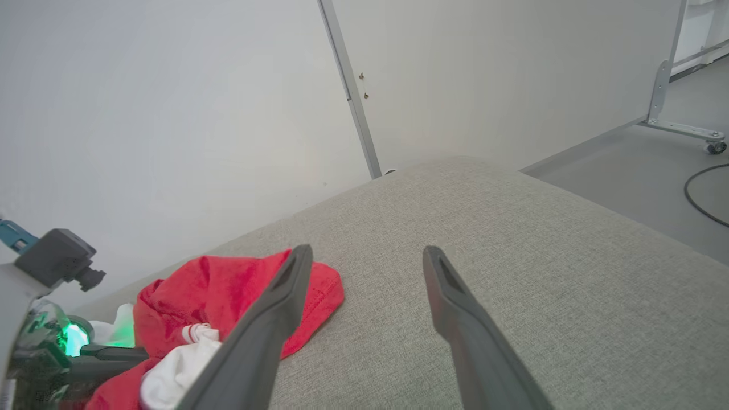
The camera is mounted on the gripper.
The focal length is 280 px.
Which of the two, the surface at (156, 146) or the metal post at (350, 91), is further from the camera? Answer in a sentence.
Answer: The metal post at (350, 91), it's more distant.
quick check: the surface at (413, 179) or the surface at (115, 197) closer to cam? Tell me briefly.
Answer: Closer: the surface at (413, 179)
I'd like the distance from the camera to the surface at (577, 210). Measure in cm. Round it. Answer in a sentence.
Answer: That's 26 cm.
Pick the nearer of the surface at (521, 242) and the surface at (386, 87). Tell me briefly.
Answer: Going with the surface at (521, 242).
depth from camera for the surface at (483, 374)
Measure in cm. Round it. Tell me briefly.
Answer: 6 cm.
